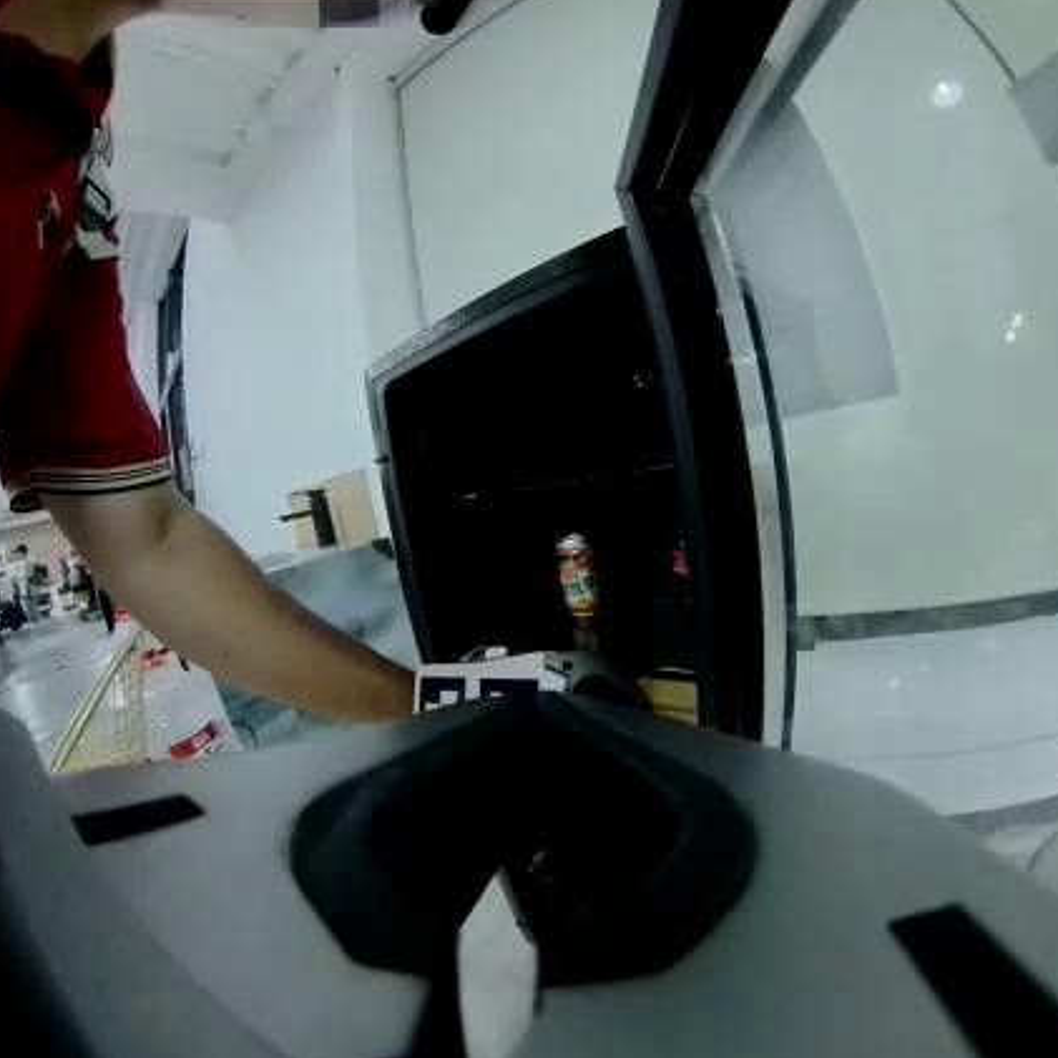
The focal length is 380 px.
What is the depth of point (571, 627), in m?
0.59
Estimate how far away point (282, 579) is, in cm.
75.2
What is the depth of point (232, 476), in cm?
177.2
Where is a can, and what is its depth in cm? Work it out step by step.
Pixel: (579, 589)
Edge pixels: (572, 533), (584, 621)
Span in the image = sqrt((584 - 572)**2 + (621 - 533)**2) = 89 px
Real span ~ 13.8 cm
Depth = focal length * real span / span in the image = 380 * 13.8 / 89 = 58.9 cm
